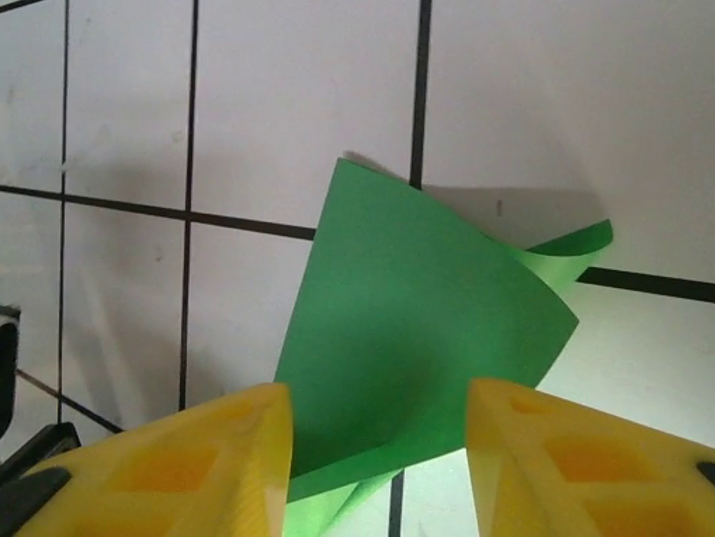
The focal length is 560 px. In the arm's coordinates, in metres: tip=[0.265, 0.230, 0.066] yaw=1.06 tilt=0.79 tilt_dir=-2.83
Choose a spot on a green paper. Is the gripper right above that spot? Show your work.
Green paper: at (416, 305)
Where the gripper would land: (503, 352)
Error right in the image ≈ -0.024 m
Error up in the image ≈ 0.010 m
Image right, in the arm's axes = (cos(yaw), sin(yaw)) = (cos(1.06), sin(1.06)) = (0.489, 0.872)
Image up, in the arm's axes = (-sin(yaw), cos(yaw)) = (-0.872, 0.489)
Move = error right * image right + error up * image up = -0.024 * (0.489, 0.872) + 0.010 * (-0.872, 0.489) = (-0.020, -0.016) m
Target = tip + move = (0.265, 0.230) + (-0.020, -0.016) = (0.245, 0.214) m
Length of the move = sqrt((-0.020)^2 + (-0.016)^2) = 0.026 m
Lined up (within 0.02 m)? 0.026 >= 0.02, so no
